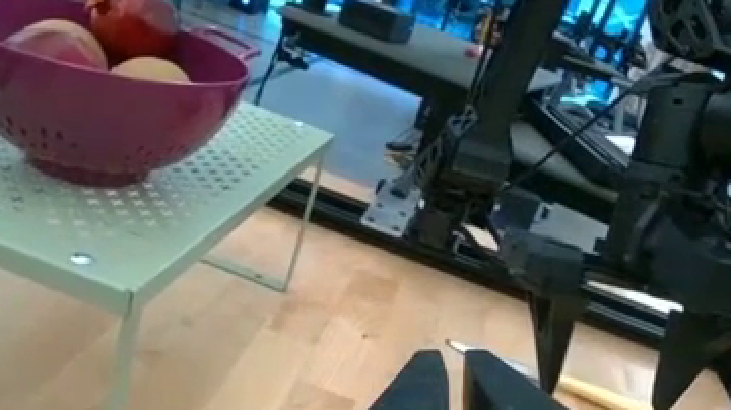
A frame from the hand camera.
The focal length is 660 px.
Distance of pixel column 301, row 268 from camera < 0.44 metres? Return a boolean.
False
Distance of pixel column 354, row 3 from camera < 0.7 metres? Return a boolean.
False
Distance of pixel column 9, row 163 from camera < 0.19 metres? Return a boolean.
False
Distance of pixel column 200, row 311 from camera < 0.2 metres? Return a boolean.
False
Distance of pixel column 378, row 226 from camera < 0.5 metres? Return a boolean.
False
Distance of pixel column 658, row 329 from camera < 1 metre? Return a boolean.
True
